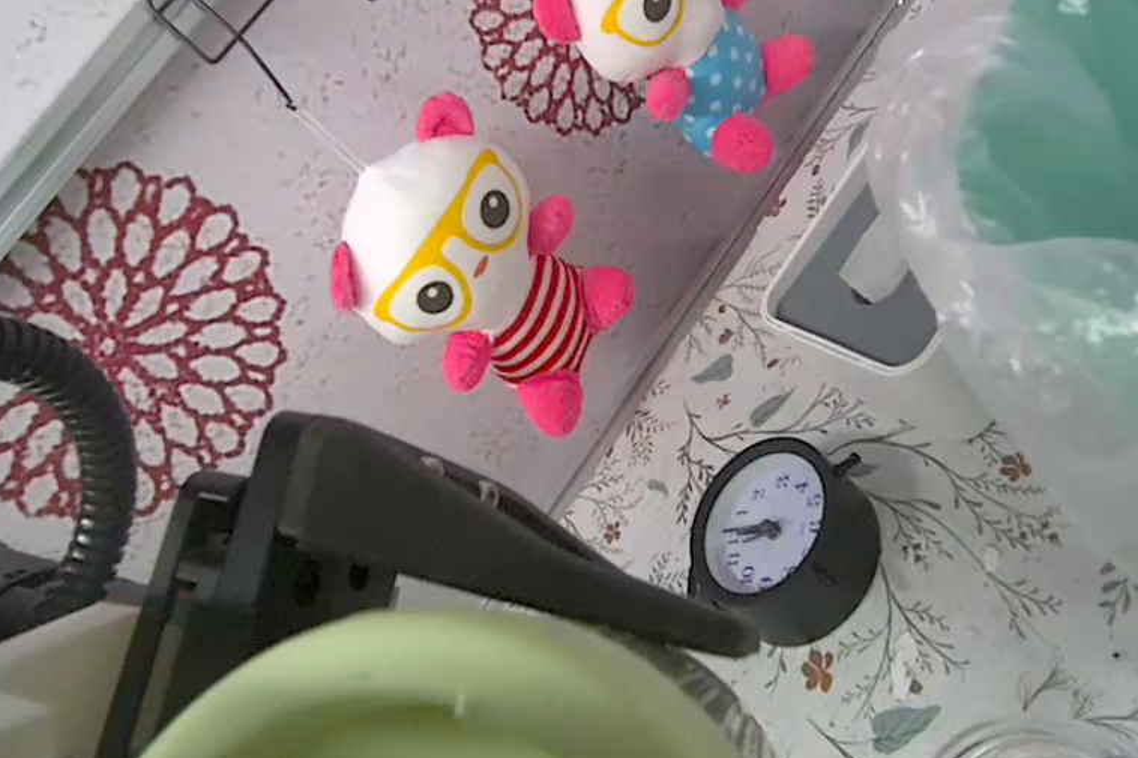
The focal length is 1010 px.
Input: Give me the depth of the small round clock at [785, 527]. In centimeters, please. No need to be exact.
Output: About 49 cm from the camera.
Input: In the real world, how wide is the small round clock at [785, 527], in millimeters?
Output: My estimate is 95 mm.
